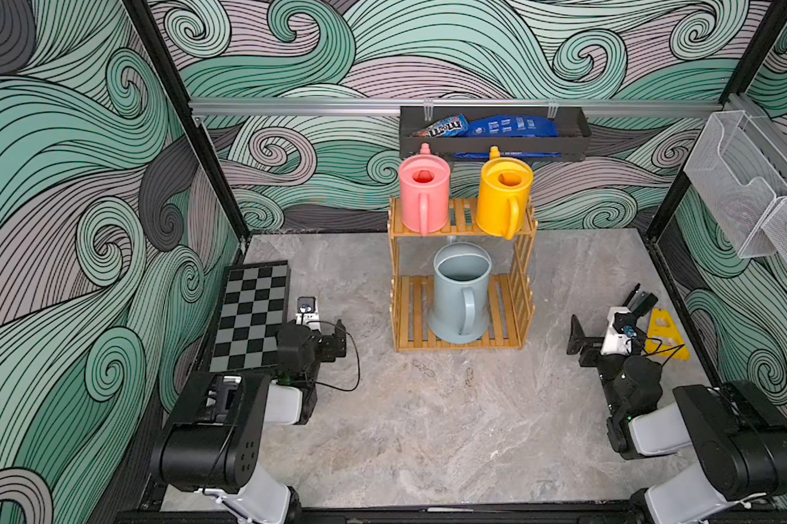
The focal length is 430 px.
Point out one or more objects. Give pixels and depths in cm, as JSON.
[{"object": "small pink watering can", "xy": [424, 181], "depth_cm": 76.6}, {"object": "large pale blue watering can", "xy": [462, 275], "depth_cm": 84.6}, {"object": "small yellow watering can", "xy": [504, 184], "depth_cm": 75.9}, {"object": "wooden slatted two-tier shelf", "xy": [512, 302], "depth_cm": 105.5}, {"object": "black grey chessboard", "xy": [256, 293], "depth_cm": 105.4}, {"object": "blue snack packet", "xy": [544, 126], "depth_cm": 94.0}]
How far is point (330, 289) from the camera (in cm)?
111.0
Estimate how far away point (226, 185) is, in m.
1.141
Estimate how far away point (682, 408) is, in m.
0.527
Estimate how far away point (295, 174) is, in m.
1.135
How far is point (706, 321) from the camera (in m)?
1.055
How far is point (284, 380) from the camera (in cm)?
74.4
